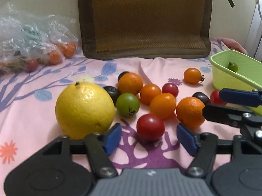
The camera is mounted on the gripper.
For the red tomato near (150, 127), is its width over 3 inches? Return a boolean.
False
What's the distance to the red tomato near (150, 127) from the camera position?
5.5 inches.
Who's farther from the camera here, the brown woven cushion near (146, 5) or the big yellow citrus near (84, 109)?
The brown woven cushion.
